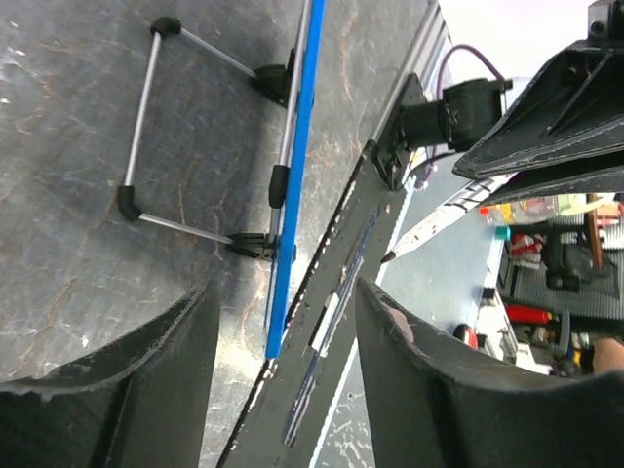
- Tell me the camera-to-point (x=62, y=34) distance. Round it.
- 0.26 m
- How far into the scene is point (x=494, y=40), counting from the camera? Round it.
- 0.79 m
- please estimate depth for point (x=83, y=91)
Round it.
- 0.27 m
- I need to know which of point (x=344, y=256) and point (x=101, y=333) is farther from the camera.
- point (x=344, y=256)
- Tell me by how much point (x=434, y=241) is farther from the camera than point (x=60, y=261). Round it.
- 0.47 m
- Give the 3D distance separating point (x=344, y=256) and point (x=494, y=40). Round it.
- 0.56 m
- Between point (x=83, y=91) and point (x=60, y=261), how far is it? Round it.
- 0.11 m
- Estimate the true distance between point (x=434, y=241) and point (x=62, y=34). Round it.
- 0.60 m
